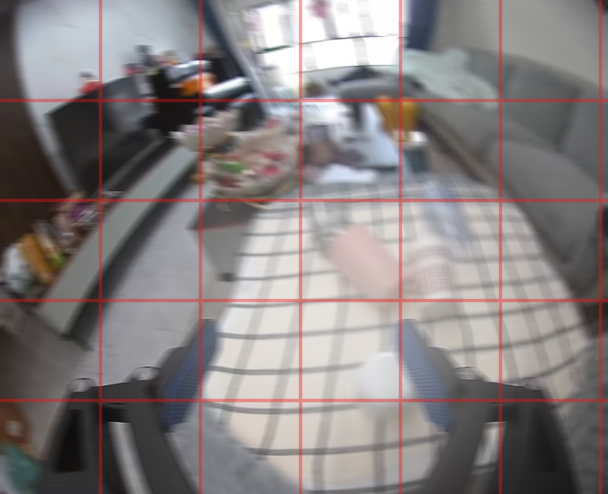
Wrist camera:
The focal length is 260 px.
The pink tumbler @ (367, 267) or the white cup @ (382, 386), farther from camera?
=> the pink tumbler
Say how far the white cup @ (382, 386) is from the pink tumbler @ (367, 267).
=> ~15.5 cm
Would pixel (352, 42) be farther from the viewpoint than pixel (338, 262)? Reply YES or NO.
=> YES
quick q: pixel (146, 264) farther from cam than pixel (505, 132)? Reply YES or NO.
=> YES
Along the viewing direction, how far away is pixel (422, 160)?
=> ~144.4 cm
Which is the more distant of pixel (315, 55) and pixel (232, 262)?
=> pixel (315, 55)
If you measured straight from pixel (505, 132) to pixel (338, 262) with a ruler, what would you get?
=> ~134.5 cm
